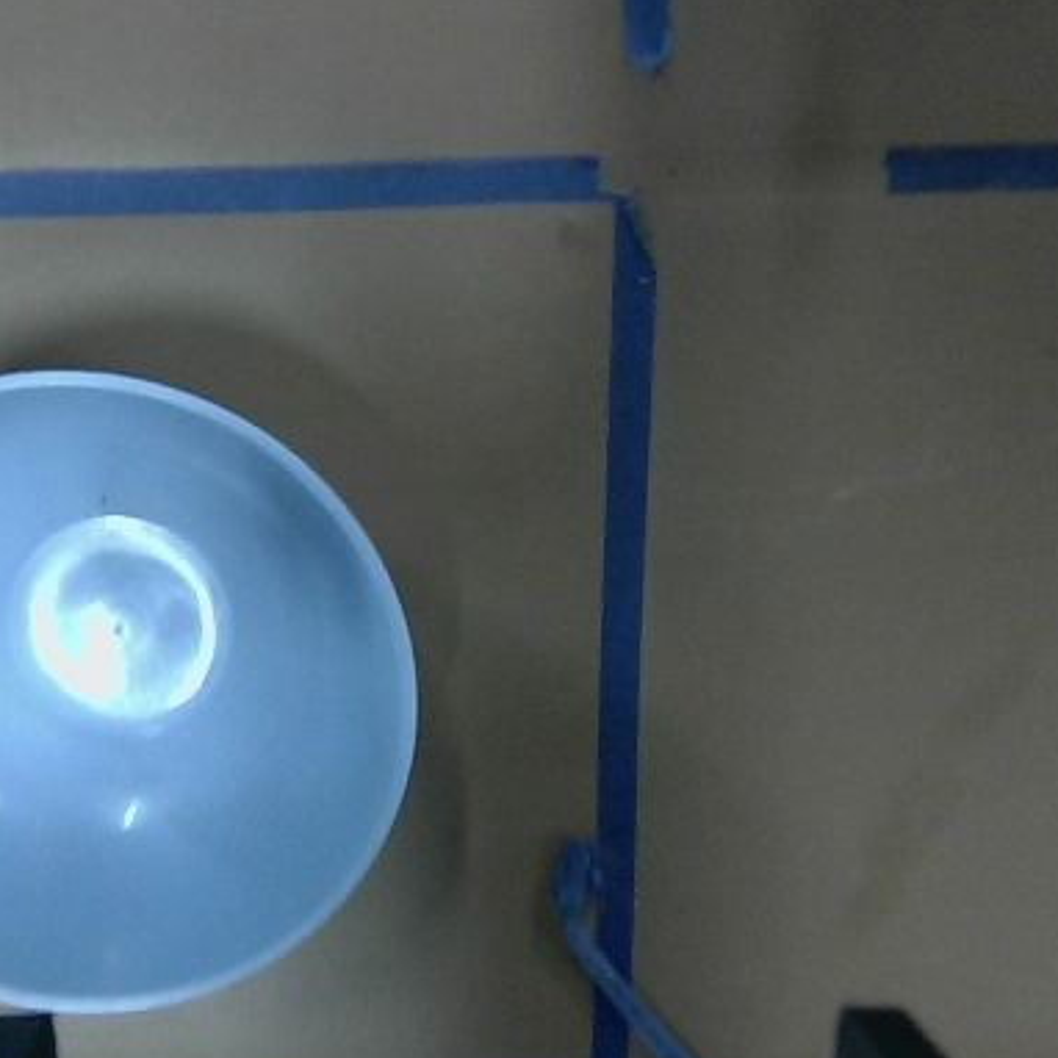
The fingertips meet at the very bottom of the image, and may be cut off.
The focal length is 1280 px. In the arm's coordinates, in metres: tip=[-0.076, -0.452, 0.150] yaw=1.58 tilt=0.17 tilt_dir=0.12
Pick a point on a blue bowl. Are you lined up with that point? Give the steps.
Blue bowl: pixel (78, 655)
Spot straight below the gripper: (401, 692)
Gap right in the image ~ -0.076 m
Gap up in the image ~ -0.005 m, ignoring height (the point only appears above the landing spot because of the viewpoint)
Image right, in the arm's axes = (cos(yaw), sin(yaw)) = (cos(1.58), sin(1.58)) = (-0.009, 1.000)
Image up, in the arm's axes = (-sin(yaw), cos(yaw)) = (-1.000, -0.009)
Move = gap right * image right + gap up * image up = -0.076 * (-0.009, 1.000) + (-0.005) * (-1.000, -0.009) = (0.006, -0.076) m
Target = tip + move = (-0.076, -0.452) + (0.006, -0.076) = (-0.070, -0.528) m
Length of the move = sqrt(0.006**2 + (-0.076)**2) = 0.076 m
Lined up (within 0.02 m)? 0.076 >= 0.02, so no
